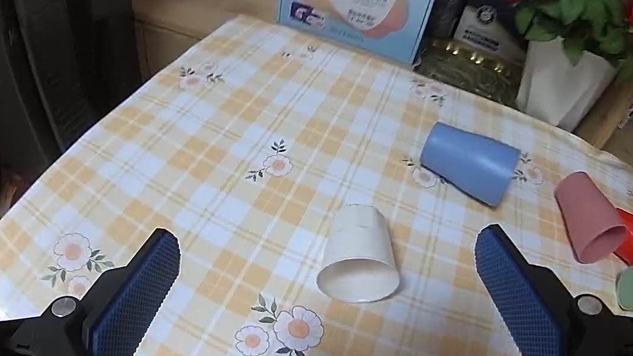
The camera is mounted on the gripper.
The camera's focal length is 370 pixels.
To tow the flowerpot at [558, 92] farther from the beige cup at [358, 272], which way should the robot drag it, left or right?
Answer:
Right
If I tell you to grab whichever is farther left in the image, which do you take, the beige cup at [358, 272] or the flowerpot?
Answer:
The beige cup
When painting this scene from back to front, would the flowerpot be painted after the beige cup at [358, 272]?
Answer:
No
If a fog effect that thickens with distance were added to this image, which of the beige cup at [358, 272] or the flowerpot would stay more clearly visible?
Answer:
The beige cup
